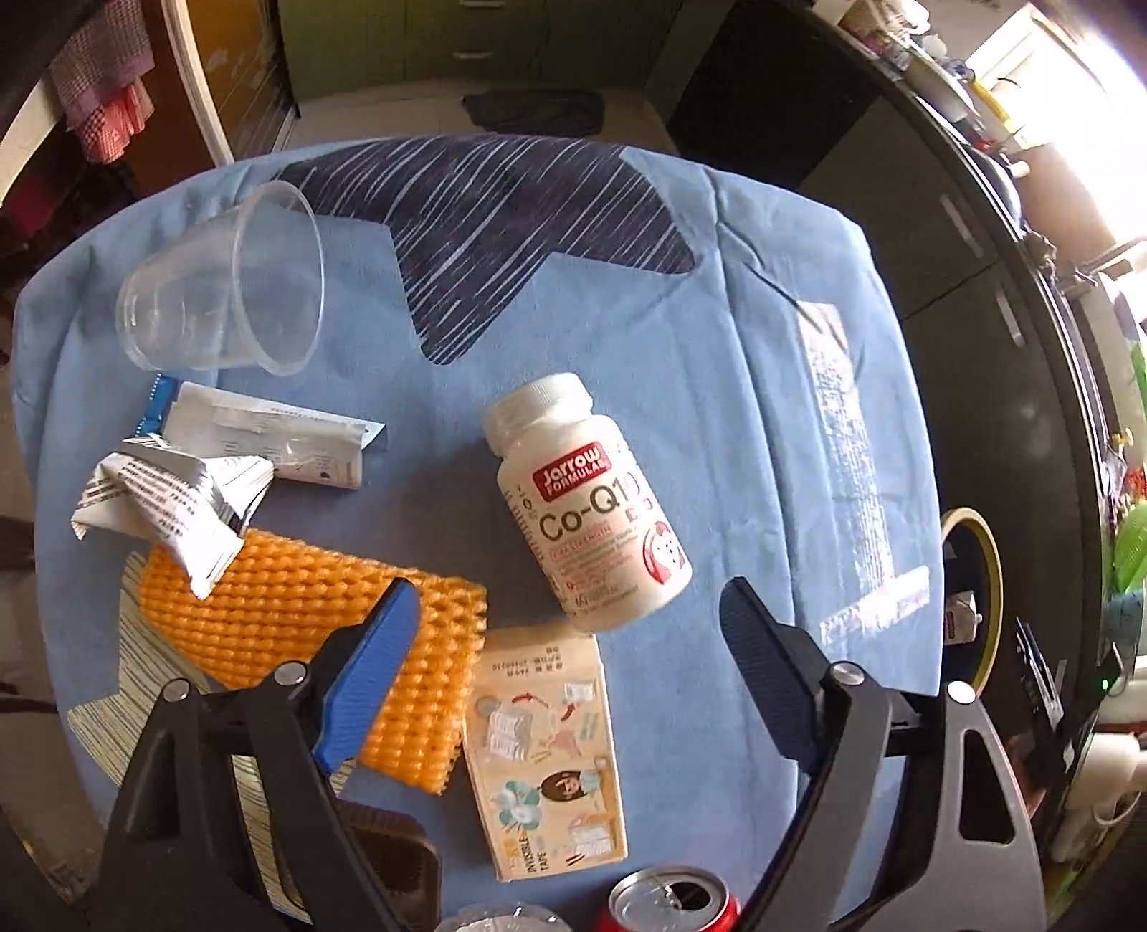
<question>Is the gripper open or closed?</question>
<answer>The gripper is open, with a wide gap between its two jaws.</answer>
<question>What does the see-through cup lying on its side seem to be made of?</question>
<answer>Clear plastic</answer>
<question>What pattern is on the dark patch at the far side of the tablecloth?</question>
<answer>It has thin, pale diagonal streaks on a dark background.</answer>
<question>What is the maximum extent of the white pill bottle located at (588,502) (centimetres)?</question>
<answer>8.3</answer>
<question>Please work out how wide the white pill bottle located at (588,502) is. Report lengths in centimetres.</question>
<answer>4.3</answer>
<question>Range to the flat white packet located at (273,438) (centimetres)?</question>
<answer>13.2</answer>
